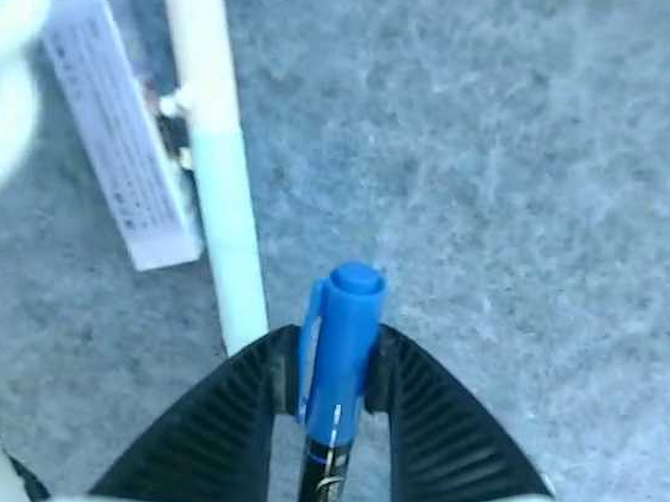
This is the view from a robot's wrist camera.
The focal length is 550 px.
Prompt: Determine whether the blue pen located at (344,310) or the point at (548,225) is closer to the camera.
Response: blue pen located at (344,310)

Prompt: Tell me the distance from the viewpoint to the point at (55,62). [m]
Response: 0.116

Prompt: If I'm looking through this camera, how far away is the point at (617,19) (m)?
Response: 0.119

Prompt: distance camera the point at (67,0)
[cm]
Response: 11.2

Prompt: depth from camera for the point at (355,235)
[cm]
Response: 14.4

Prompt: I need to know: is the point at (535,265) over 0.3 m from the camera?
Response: Nope

